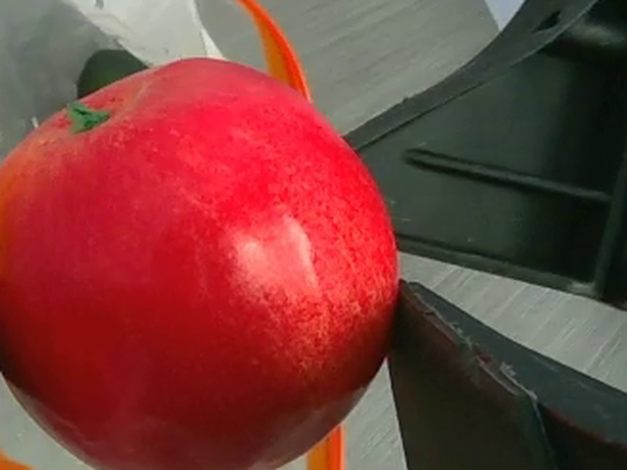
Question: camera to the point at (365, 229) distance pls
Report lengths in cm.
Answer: About 12.4 cm.

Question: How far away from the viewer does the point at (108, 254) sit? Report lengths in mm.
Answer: That's 107 mm.

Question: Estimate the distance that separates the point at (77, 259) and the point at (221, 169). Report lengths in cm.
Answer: I'd say 2.5 cm.

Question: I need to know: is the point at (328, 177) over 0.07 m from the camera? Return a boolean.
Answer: true

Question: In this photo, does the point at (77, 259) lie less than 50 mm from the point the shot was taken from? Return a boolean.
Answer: false

